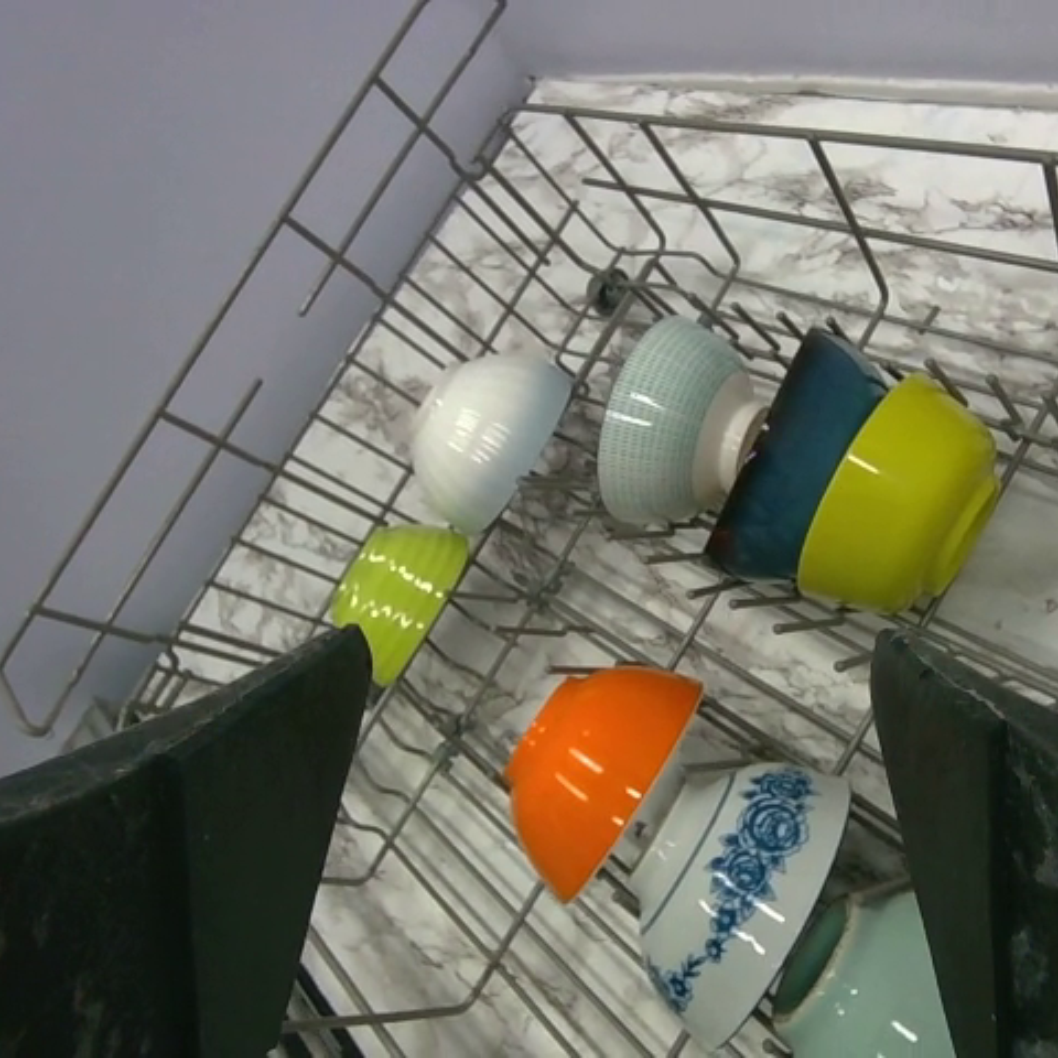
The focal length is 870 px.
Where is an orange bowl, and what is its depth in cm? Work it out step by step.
Position in the image: (600, 743)
Edge pixels: (527, 854), (649, 670)
Size in pixels = sqrt((649 - 527)^2 + (854 - 670)^2) = 221 px
Actual size: about 9.6 cm
Distance from the camera = focal length * actual size / size in pixels = 870 * 9.6 / 221 = 37.8 cm
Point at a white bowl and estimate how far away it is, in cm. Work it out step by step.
Position in the image: (732, 871)
Edge pixels: (664, 998), (793, 765)
Size in pixels = sqrt((793 - 664)^2 + (998 - 765)^2) = 266 px
Actual size: about 9.9 cm
Distance from the camera = focal length * actual size / size in pixels = 870 * 9.9 / 266 = 32.4 cm
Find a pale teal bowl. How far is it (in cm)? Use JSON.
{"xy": [858, 992], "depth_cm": 27.4}
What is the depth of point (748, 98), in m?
0.678
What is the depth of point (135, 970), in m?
0.083
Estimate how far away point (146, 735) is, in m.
0.097
